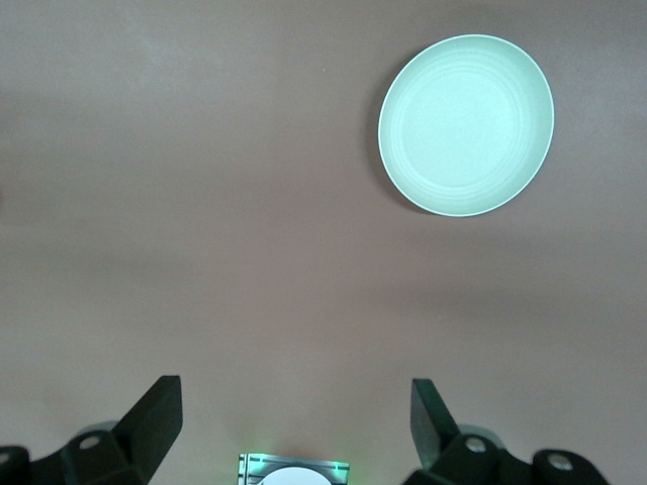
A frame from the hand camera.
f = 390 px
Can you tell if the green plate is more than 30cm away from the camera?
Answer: yes
